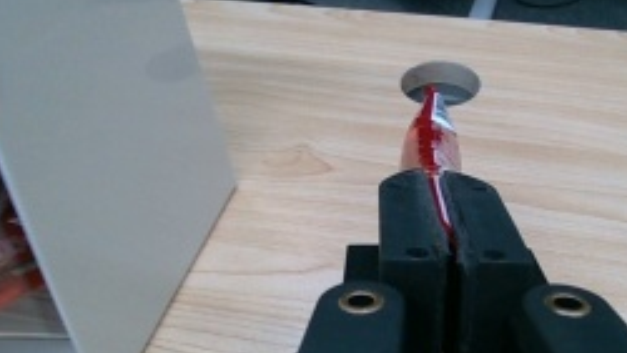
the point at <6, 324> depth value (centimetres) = 17.6
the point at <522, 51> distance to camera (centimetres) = 35.5
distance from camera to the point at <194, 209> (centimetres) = 25.5
